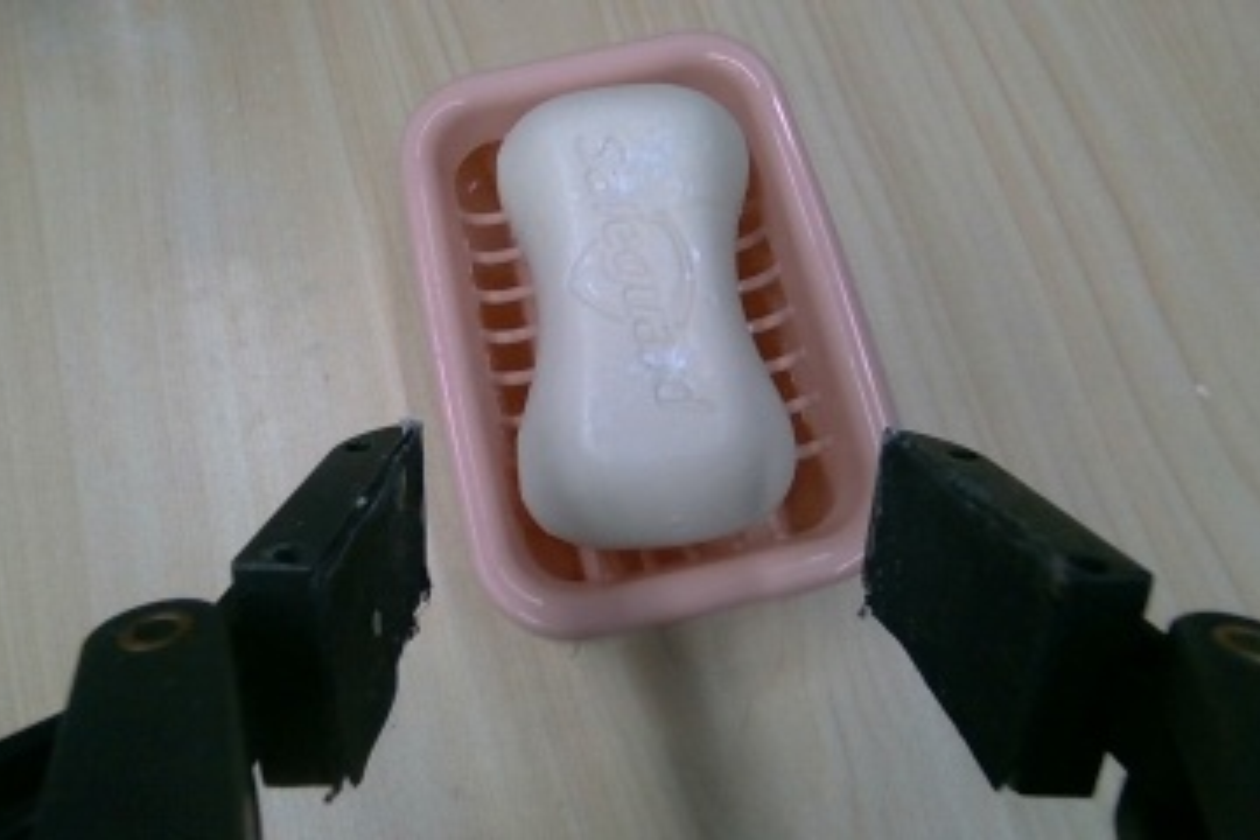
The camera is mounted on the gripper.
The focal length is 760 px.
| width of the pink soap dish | 3.3 inches |
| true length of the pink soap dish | 4.7 inches |
